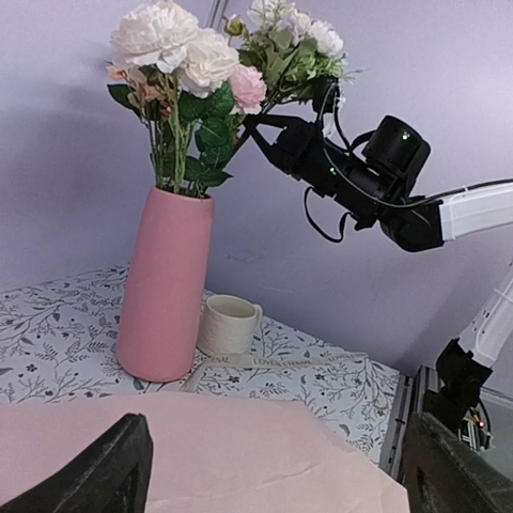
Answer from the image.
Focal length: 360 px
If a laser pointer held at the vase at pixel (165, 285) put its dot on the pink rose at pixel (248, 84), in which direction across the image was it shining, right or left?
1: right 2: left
1

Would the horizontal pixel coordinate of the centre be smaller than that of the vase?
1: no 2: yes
1

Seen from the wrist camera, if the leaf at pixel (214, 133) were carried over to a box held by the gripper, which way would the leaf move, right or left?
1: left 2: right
2

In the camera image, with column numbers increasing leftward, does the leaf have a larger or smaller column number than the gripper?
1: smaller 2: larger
2

